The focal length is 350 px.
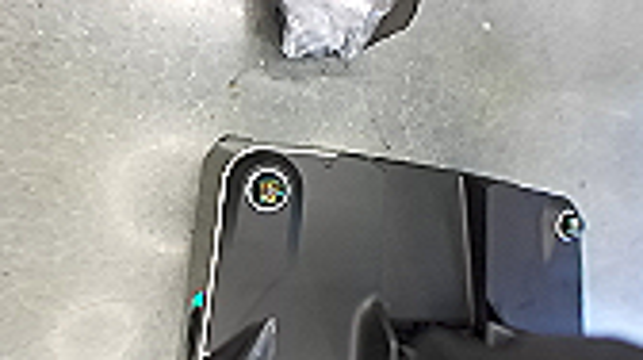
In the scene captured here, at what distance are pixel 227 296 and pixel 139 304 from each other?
35.2 cm

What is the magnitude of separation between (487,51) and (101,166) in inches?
37.89

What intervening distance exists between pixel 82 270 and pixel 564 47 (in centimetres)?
135.7

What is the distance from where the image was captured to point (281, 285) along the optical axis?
43.8cm

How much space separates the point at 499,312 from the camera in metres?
0.555

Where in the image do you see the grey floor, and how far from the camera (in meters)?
[105, 116], 0.633 meters

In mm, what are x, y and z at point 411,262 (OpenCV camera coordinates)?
(141, 129, 544)

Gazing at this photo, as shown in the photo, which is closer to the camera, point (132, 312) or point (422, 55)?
point (132, 312)

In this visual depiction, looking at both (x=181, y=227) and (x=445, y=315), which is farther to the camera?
(x=181, y=227)

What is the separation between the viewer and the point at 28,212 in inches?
23.67

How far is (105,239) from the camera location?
2.102 feet

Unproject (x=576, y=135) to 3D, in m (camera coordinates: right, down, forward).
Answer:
(0.784, -0.136, 1.069)

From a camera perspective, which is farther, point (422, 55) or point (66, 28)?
point (422, 55)

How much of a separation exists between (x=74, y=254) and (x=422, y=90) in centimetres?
82.0

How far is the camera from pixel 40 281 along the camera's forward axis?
61.0 centimetres

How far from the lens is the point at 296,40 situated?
66.0cm

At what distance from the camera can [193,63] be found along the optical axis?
0.674m

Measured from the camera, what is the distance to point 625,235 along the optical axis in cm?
116.9
